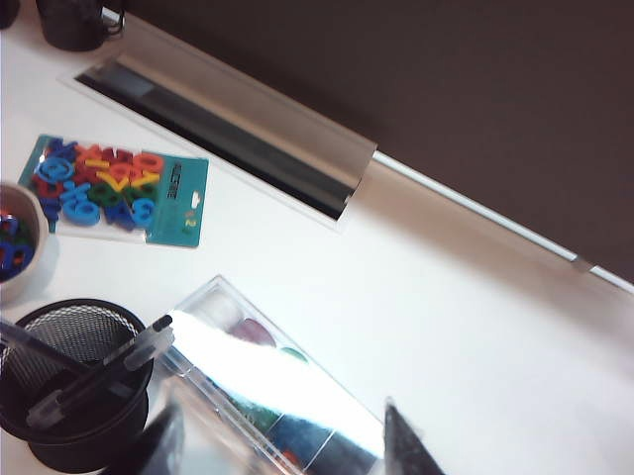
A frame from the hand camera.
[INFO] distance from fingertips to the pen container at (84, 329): 0.27 meters
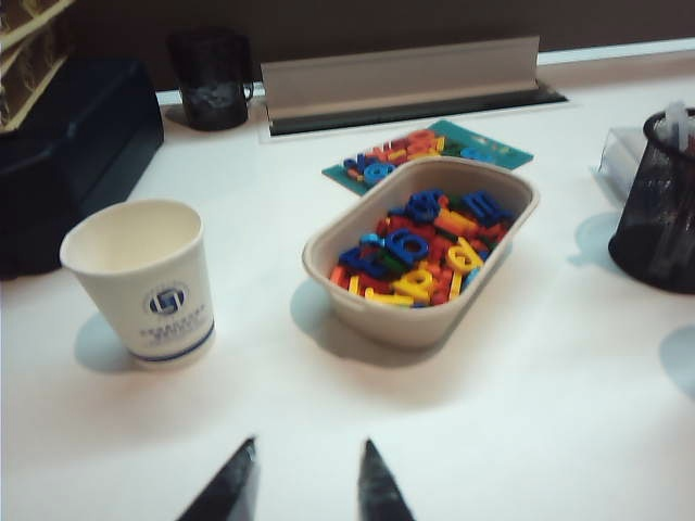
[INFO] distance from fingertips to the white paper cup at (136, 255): 0.25 meters
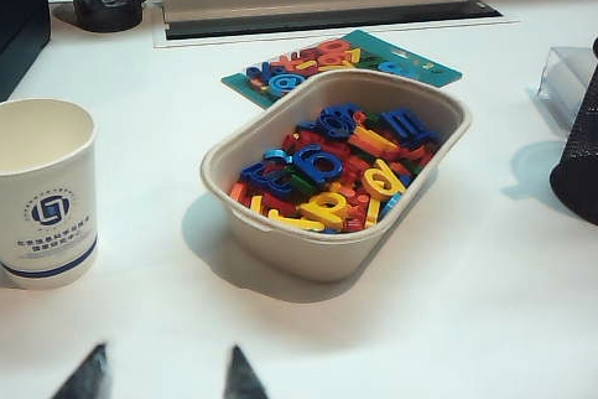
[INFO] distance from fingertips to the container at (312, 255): 0.20 meters
